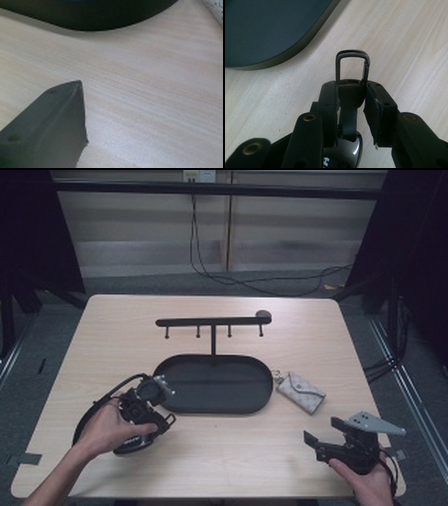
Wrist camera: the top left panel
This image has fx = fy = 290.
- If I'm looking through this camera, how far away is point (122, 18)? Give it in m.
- Approximately 0.220 m.
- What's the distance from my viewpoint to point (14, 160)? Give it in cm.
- 6.8 cm.
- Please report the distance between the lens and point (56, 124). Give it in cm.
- Its depth is about 8.0 cm.
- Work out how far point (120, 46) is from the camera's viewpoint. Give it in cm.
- It's roughly 21.4 cm from the lens.
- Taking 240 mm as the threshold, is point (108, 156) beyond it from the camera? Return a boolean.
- false
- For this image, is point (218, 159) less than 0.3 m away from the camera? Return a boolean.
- true
